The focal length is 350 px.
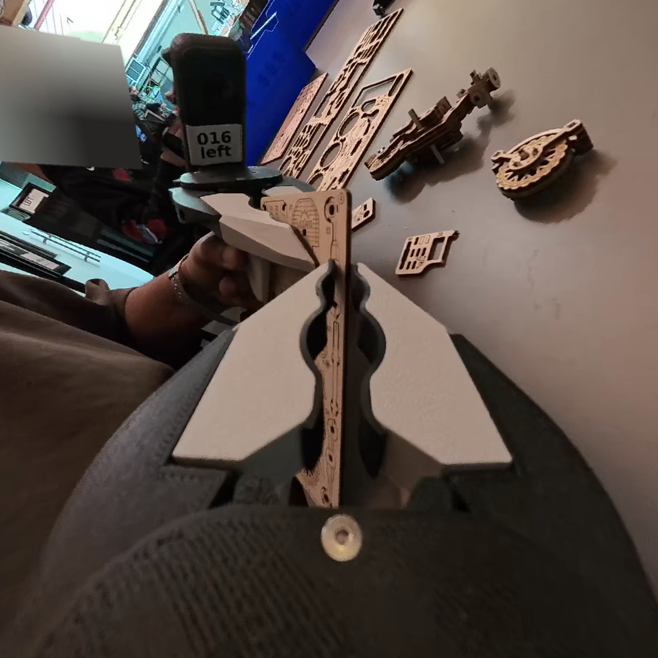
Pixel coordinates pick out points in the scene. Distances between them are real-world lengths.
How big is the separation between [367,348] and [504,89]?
225 mm

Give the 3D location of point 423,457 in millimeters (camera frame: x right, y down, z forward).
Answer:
(18, 23, 67)

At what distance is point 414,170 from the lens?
0.845 feet

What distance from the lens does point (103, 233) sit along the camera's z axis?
128.8 cm

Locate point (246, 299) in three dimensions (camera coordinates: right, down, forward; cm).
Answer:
(-6.1, -2.4, 26.4)

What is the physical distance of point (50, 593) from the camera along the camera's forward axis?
0.05 meters

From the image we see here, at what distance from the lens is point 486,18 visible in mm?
261

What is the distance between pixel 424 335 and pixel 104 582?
7.6cm

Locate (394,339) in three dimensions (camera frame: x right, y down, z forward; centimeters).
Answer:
(1.7, 0.2, 9.2)

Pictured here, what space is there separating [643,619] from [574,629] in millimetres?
12

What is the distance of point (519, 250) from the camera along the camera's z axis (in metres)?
0.17

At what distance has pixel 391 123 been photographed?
31.3 centimetres

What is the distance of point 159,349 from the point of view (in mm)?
397

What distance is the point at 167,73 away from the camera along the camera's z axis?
14.107 feet

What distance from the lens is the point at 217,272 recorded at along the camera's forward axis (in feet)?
0.88
